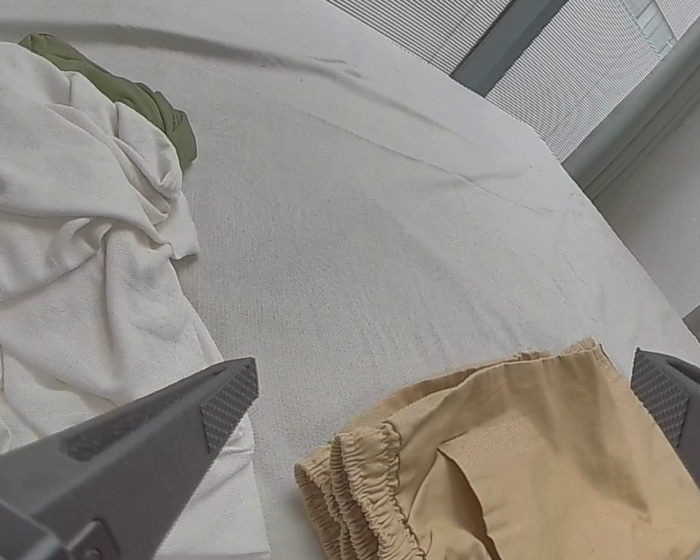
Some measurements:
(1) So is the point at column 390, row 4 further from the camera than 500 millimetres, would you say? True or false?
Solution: True.
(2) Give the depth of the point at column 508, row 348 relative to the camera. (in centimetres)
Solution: 41 centimetres.
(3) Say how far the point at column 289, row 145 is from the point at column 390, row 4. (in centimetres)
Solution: 98 centimetres.
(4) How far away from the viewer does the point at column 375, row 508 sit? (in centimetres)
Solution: 20 centimetres.
